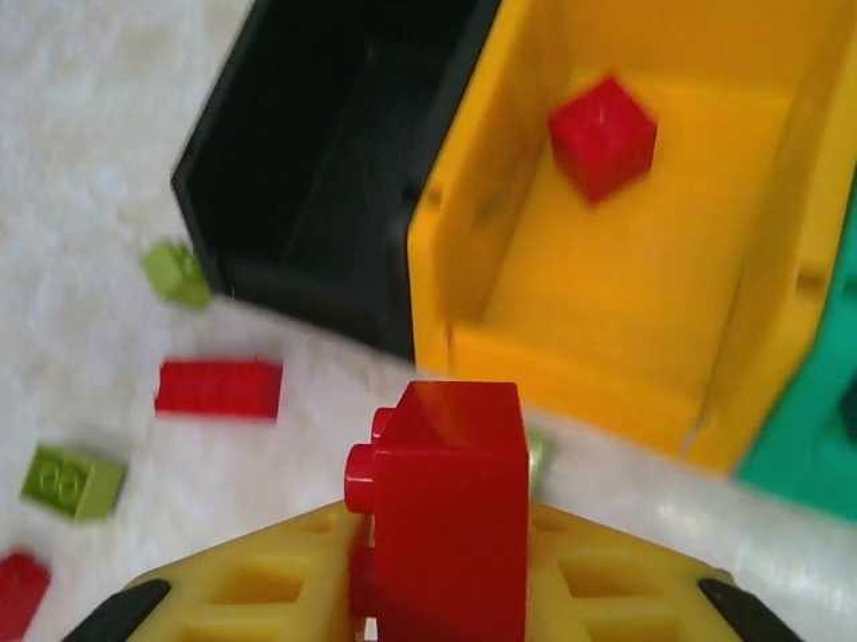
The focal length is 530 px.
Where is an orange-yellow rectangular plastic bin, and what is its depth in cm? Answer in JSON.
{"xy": [652, 313], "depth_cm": 22.3}
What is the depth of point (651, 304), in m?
0.224
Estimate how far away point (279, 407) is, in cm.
27.5
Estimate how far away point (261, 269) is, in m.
0.242
